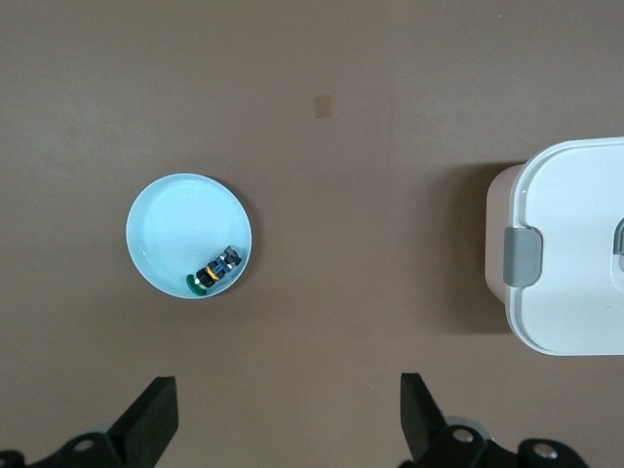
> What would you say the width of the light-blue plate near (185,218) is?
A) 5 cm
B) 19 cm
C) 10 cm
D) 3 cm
B)
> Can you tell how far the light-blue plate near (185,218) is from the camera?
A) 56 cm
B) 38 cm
A)
